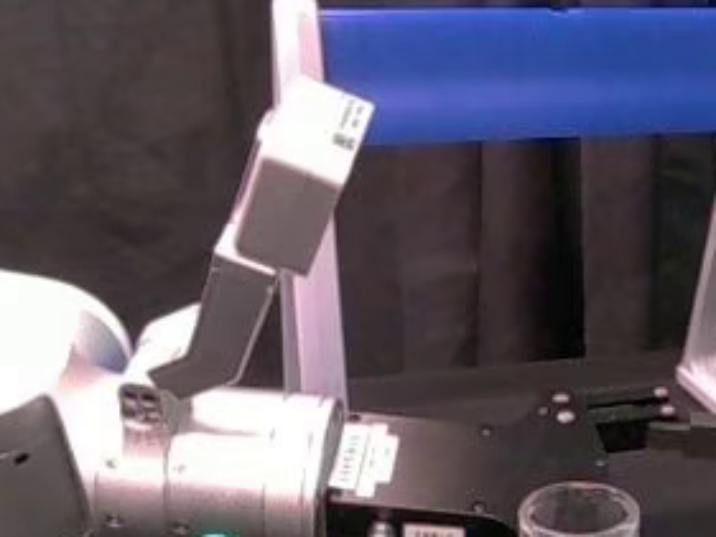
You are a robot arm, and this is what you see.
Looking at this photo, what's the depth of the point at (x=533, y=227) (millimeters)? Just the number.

979

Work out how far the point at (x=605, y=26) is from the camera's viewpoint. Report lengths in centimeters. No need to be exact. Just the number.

51

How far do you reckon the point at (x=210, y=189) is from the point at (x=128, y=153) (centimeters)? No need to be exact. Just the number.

9

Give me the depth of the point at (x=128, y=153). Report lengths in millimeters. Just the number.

1154

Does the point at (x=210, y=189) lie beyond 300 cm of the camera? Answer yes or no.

No.

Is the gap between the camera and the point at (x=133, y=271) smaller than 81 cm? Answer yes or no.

No.

